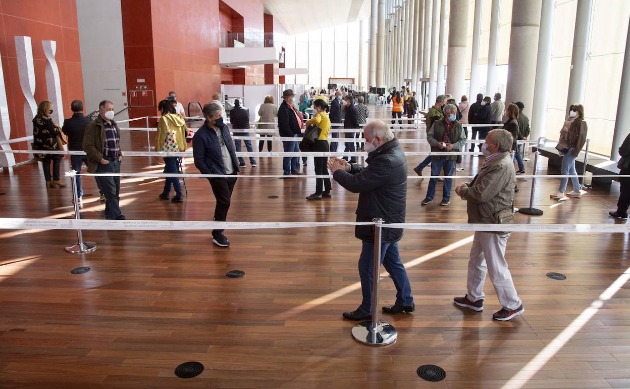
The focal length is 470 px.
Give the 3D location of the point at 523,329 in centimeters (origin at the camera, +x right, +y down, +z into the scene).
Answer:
(168, 108, 377)

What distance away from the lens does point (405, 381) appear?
10.2 ft

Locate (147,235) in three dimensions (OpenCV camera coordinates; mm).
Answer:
(-2183, 535, 6102)

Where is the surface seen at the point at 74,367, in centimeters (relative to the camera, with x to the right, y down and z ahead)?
(-166, 119, 324)

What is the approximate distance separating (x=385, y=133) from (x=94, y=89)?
1815 centimetres

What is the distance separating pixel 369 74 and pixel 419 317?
53810 millimetres

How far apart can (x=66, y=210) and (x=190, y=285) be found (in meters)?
3.80

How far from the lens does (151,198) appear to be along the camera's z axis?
8070mm

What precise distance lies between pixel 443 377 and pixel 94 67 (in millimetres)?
19153

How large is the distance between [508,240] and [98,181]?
18.1ft

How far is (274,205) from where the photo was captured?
7574 mm

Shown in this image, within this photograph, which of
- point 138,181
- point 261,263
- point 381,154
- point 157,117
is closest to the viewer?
point 381,154

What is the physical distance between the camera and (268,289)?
4.45 meters

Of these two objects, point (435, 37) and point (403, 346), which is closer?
point (403, 346)

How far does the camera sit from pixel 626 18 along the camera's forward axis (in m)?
10.6

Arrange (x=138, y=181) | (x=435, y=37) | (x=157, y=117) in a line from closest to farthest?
(x=138, y=181) < (x=157, y=117) < (x=435, y=37)

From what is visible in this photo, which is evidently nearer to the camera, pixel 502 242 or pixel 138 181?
pixel 502 242

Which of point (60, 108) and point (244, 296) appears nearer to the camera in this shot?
point (244, 296)

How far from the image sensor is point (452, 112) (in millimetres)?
7273

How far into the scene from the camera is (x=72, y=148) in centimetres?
800

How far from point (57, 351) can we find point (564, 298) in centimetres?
427

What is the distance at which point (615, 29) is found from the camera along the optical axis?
10.9 metres

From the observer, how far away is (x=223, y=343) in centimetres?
354
